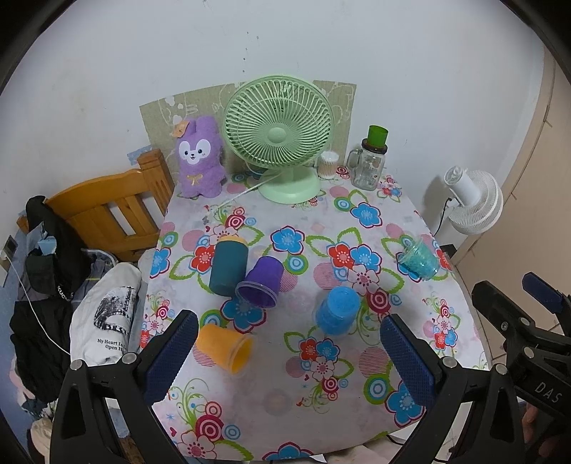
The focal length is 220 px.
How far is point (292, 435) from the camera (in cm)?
25.5
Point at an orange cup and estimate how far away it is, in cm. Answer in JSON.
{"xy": [228, 348], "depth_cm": 28.3}
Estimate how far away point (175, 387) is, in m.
0.29
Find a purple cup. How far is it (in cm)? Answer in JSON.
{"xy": [264, 277], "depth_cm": 35.9}
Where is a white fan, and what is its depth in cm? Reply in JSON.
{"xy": [468, 221], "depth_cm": 63.1}
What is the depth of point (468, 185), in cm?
58.0
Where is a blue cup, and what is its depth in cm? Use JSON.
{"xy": [335, 313], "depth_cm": 30.7}
